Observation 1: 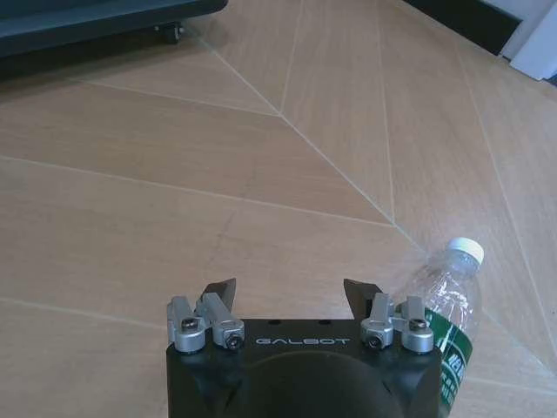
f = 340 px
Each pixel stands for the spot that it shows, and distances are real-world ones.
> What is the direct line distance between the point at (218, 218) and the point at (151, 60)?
11.3 inches
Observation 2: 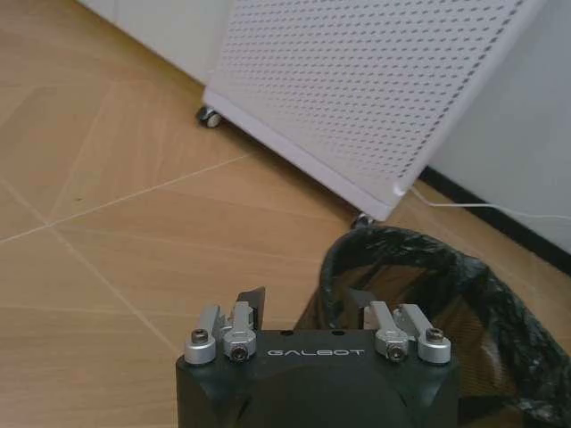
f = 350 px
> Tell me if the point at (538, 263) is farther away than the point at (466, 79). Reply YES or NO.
YES
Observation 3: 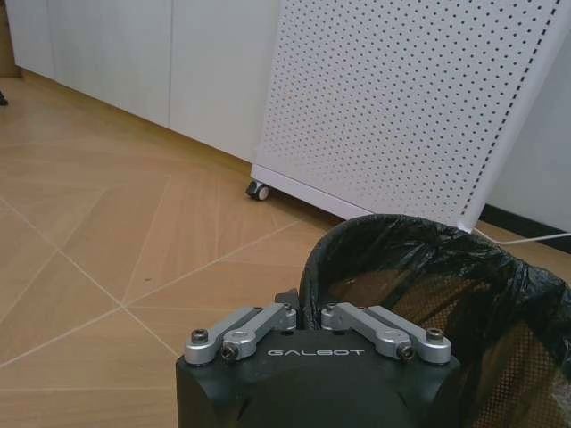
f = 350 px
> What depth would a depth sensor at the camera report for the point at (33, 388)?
16.0 inches
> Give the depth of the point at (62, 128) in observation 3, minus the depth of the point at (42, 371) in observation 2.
33.3 inches
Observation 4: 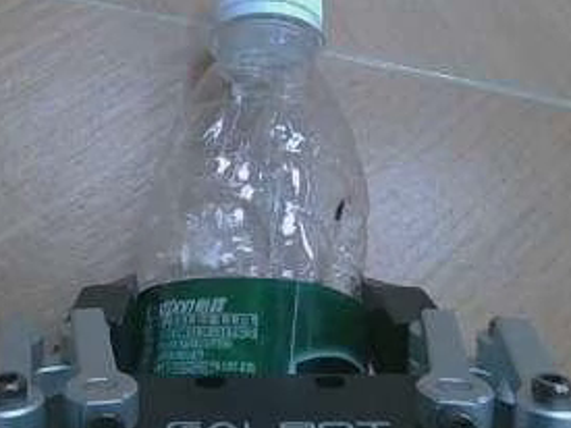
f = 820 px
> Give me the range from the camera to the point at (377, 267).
10.4 inches
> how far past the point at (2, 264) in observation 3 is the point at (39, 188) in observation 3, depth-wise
9.5 inches
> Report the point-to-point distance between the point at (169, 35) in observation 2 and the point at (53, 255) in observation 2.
26.8 inches
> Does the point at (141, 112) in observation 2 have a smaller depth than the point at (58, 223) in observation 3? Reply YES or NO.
NO
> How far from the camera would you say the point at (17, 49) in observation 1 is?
13.8 inches
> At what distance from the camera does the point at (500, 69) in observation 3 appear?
23.2 inches
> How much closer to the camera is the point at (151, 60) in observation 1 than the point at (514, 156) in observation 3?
22.5 inches
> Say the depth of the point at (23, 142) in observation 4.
9.5 inches
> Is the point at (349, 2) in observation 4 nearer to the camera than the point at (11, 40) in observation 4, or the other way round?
The point at (11, 40) in observation 4
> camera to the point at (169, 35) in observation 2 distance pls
35.7 inches
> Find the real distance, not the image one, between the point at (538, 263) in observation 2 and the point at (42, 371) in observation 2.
47.5 inches
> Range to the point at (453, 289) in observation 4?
10.6 inches
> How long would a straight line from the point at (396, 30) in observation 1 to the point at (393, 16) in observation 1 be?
2.2 inches
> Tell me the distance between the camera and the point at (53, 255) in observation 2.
18.7 inches
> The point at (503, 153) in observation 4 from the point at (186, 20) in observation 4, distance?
4.7 inches
